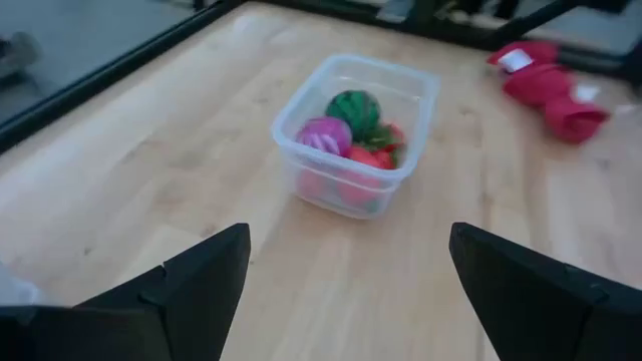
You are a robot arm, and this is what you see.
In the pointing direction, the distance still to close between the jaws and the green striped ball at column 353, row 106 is 9.9 inches.
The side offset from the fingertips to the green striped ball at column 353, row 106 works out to 0.8 inches right.
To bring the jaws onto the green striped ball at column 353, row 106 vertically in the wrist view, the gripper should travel 0.6 inches up.
